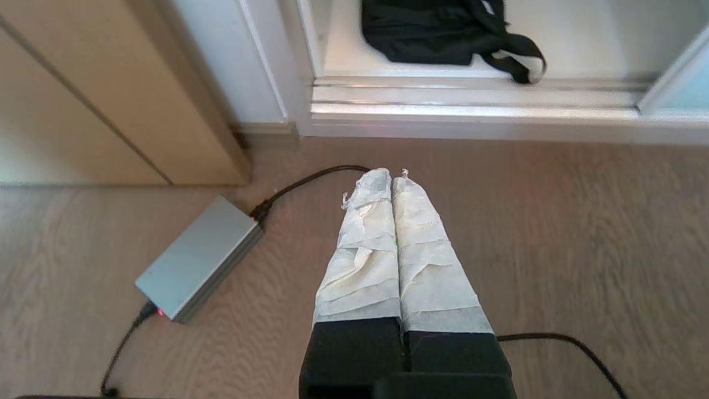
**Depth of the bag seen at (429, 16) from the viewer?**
0.768 m

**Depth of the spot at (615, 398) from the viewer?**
0.629 m

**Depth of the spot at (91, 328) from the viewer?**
0.735 m

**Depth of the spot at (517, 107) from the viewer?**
0.783 m

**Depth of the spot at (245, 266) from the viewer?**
0.758 m

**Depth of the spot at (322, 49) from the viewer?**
0.841 m

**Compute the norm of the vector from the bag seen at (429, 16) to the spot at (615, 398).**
0.730 m

